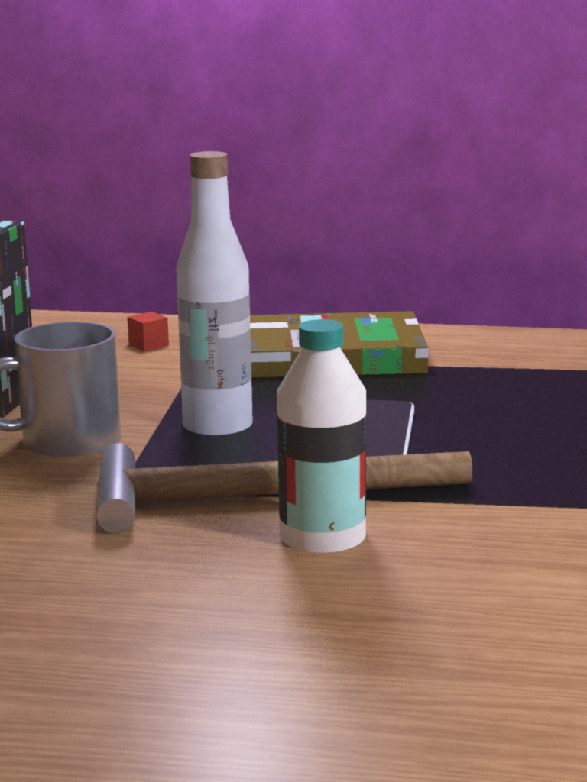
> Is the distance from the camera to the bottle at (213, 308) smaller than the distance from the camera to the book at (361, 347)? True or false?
true
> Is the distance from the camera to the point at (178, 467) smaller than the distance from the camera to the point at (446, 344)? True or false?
true
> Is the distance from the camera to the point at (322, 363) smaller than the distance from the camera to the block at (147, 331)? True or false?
true
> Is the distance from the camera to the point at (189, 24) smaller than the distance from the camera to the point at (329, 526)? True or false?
false
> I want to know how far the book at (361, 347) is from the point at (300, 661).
Roughly 54.3 cm in a straight line.
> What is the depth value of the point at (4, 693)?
The point at (4, 693) sits about 82.0 cm away.
